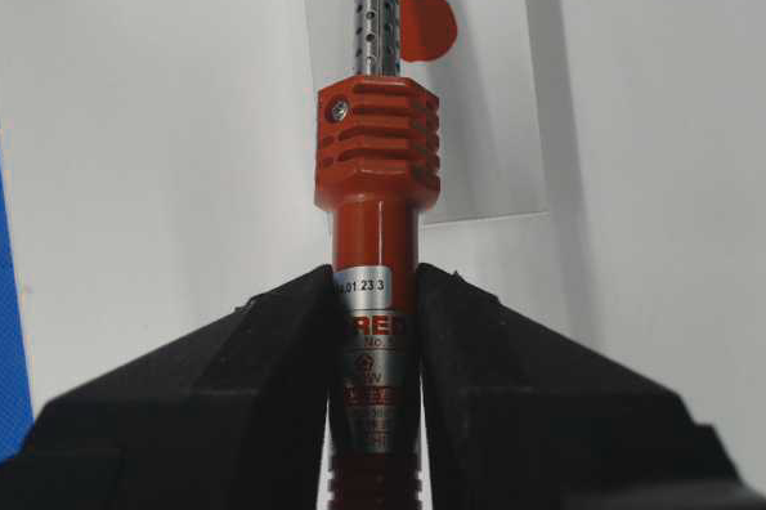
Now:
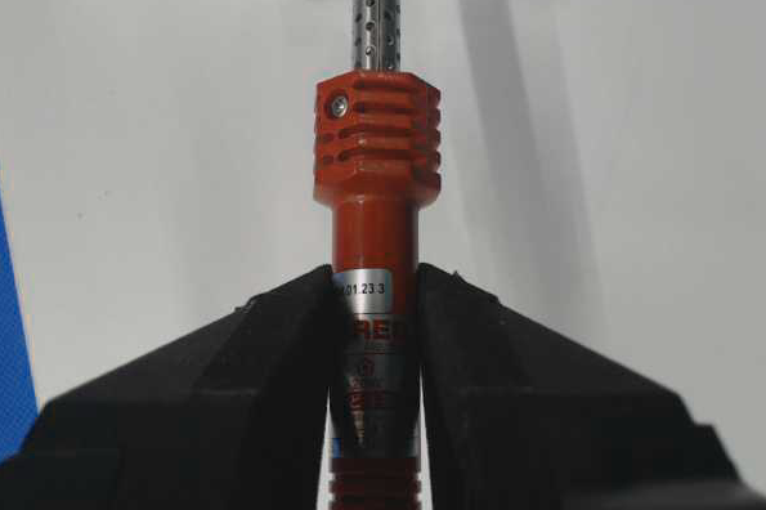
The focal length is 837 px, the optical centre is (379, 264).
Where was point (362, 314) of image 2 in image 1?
moved
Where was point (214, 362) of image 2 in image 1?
on the gripper
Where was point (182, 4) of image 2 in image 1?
[216, 237]
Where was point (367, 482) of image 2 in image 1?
moved
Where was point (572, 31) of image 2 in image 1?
[593, 268]
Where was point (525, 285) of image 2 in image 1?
out of view
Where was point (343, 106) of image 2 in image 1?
moved
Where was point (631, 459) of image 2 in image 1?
on the gripper
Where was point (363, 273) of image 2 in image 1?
moved
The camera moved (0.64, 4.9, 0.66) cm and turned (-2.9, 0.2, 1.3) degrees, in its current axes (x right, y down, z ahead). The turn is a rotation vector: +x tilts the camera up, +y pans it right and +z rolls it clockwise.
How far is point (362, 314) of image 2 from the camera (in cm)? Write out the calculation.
In image 1: it moved, so can't triangulate
Estimated depth ≈ 14.8 cm
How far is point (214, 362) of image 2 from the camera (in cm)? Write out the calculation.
In image 1: it moves with the camera, so can't triangulate
Estimated depth ≈ 9.5 cm
